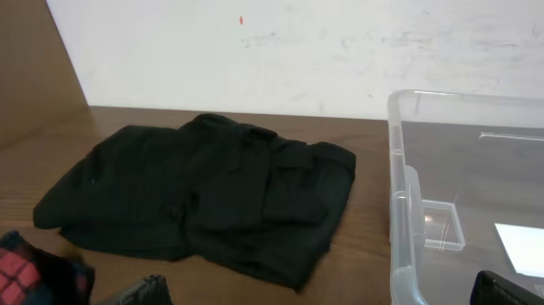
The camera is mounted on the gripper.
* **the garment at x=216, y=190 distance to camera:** 309 mm
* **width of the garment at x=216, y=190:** 297 mm
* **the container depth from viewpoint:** 340 mm
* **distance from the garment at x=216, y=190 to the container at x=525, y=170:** 325 mm
